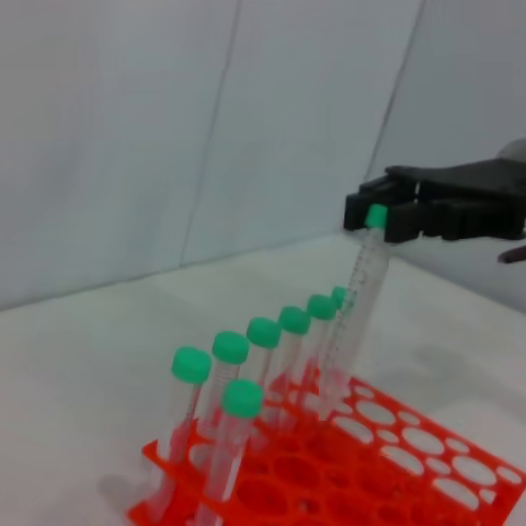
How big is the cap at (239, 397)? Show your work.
True span ≈ 1.9 cm
Edge pixels: (224, 395), (262, 402)
Span in the image = √((262 - 224)² + (402 - 395)²) = 39 px
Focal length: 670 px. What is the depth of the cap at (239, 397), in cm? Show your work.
Depth = focal length × true span / span in the image = 670 × 1.9 / 39 = 32.6 cm
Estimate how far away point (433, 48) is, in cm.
90.3
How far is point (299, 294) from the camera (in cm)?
77.4
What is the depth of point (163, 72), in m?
0.613
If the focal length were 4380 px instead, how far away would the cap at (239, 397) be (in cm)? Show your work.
Depth = focal length × true span / span in the image = 4380 × 1.9 / 39 = 213.4 cm
